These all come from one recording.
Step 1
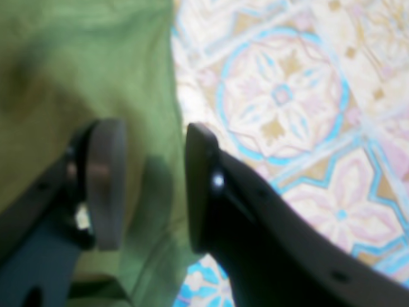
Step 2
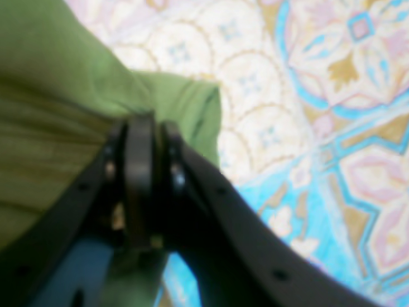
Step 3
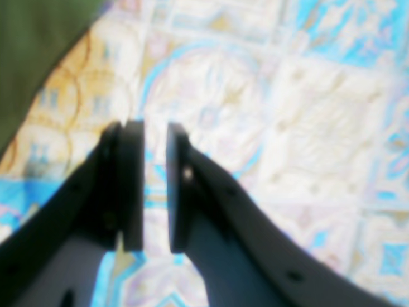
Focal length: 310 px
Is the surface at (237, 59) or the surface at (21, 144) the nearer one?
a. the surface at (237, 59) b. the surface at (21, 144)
b.
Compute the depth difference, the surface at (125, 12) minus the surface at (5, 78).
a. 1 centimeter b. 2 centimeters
b.
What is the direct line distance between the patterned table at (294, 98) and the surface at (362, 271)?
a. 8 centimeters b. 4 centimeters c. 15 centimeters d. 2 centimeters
c.
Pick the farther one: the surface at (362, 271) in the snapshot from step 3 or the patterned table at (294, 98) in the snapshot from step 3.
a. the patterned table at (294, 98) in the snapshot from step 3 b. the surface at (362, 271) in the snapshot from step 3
b.
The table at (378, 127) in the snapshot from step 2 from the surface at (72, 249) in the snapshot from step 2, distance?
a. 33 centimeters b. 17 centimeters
b.
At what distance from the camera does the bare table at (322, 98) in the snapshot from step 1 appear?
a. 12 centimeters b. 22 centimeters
b.
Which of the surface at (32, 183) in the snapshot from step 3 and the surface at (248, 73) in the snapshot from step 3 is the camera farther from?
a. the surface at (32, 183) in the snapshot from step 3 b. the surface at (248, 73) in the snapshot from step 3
b.
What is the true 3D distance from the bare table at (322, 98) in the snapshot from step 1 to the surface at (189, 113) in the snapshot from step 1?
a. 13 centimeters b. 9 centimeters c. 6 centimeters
b.
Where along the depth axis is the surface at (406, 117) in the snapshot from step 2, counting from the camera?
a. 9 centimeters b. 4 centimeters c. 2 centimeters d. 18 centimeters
d.
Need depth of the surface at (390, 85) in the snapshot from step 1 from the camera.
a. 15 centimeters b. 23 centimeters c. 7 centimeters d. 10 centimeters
b.
